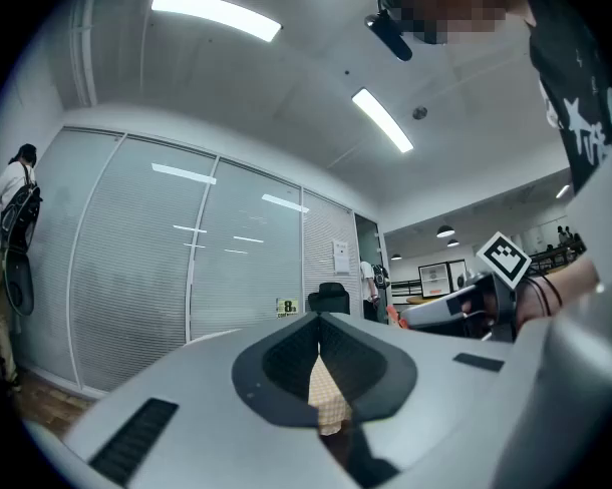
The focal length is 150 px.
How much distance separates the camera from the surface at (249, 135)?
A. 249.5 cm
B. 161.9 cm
B
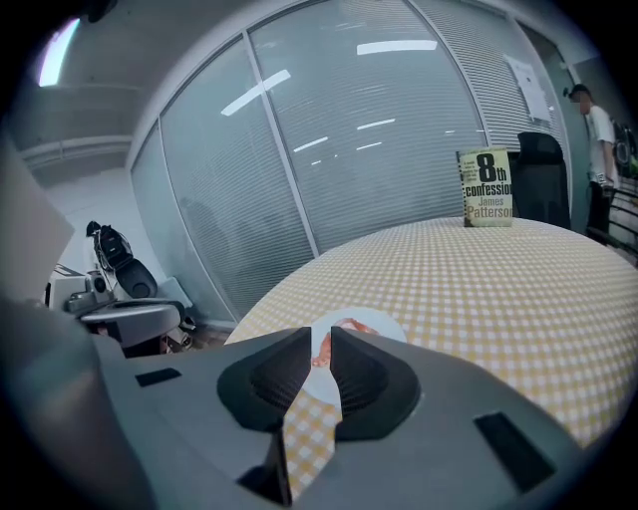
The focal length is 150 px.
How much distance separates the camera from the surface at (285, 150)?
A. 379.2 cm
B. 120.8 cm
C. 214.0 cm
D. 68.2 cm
D
